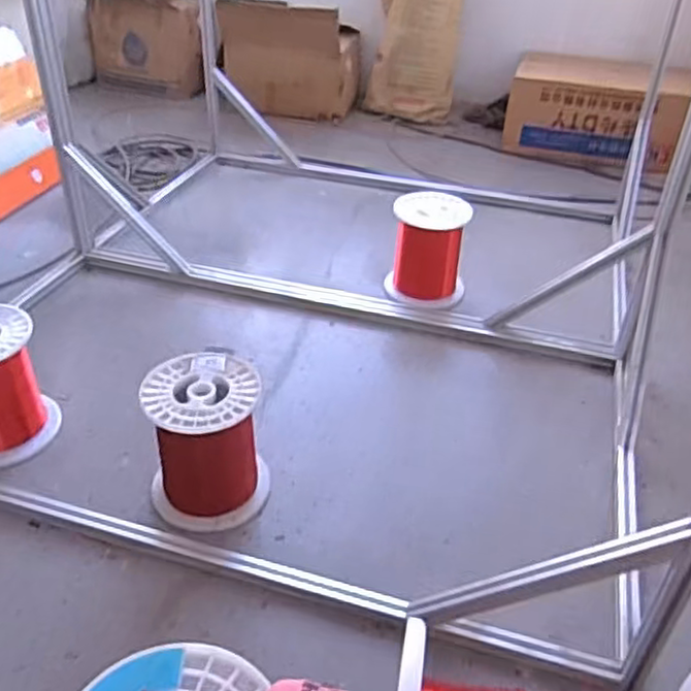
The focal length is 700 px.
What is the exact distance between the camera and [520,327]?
5.380 ft

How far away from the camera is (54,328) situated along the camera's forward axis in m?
1.757

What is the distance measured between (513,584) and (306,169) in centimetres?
182.3

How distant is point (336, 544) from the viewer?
1.213 m

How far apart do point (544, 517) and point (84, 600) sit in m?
0.776

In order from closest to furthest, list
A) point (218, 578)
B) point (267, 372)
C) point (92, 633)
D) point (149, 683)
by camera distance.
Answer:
point (149, 683) → point (92, 633) → point (218, 578) → point (267, 372)

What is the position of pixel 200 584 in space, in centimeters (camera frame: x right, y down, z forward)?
(-22.9, 37.8, 110.8)

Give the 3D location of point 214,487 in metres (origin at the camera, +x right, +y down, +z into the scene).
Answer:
(-0.225, 0.243, 1.198)

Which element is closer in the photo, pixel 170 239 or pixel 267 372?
pixel 267 372

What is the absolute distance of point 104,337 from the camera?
172.7 centimetres

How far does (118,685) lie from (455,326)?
1280 mm

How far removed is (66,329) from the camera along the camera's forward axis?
1.753 m

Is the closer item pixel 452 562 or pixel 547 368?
pixel 452 562

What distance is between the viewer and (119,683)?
54.0 cm

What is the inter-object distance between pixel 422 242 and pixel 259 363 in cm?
51.2

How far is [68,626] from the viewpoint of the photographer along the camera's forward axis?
103.3 centimetres

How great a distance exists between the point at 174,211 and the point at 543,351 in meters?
1.145

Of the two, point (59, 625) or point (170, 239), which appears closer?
point (59, 625)

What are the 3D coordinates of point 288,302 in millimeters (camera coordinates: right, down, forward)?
(-144, -107, 1765)

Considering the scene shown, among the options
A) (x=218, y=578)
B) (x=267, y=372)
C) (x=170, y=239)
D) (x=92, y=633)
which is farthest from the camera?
(x=170, y=239)

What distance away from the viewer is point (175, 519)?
3.991ft

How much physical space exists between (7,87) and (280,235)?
1024mm

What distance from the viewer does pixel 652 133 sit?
2031 millimetres
